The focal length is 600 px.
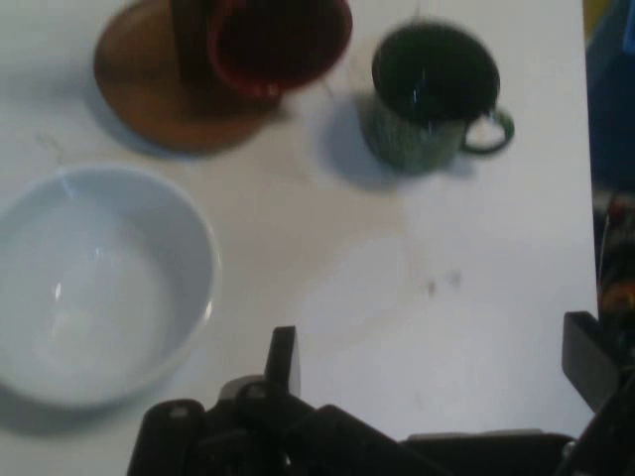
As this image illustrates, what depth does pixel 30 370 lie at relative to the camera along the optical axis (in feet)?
1.215

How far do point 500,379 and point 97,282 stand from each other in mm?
286

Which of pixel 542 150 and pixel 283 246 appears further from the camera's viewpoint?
pixel 542 150

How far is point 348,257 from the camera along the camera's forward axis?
1.461 feet

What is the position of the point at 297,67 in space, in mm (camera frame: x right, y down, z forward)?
(-15, -123, 437)

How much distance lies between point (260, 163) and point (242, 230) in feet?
0.193

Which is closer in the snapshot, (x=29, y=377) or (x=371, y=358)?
(x=29, y=377)

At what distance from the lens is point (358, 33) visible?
0.525 meters

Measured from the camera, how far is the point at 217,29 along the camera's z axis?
0.378m

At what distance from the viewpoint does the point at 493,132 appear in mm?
500

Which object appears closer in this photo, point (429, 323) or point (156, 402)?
point (156, 402)

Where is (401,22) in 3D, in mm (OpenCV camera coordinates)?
(74, -191, 534)

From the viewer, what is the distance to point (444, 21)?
539 millimetres

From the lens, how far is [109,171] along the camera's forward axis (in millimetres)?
383

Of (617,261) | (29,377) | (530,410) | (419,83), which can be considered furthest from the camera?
(617,261)

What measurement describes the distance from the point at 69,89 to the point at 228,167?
0.459 feet

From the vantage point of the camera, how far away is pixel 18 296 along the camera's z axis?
1.262 ft

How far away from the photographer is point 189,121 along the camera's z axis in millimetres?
457

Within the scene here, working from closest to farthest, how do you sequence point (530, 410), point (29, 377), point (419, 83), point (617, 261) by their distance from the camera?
point (29, 377), point (530, 410), point (419, 83), point (617, 261)

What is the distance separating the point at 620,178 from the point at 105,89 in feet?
2.702

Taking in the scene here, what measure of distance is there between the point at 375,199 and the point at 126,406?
230 millimetres

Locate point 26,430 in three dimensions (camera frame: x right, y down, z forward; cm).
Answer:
(-18.1, 12.1, 37.7)

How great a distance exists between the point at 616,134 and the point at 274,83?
696mm
